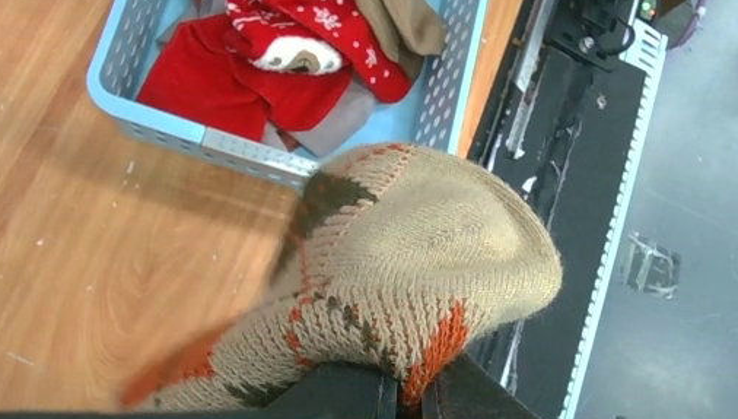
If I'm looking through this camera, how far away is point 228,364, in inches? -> 4.3 in
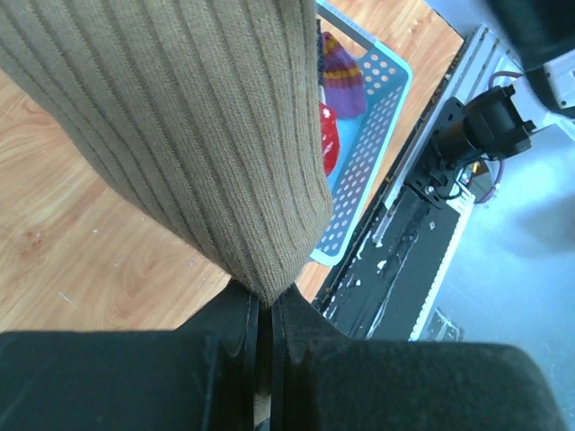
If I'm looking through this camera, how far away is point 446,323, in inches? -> 20.9 in
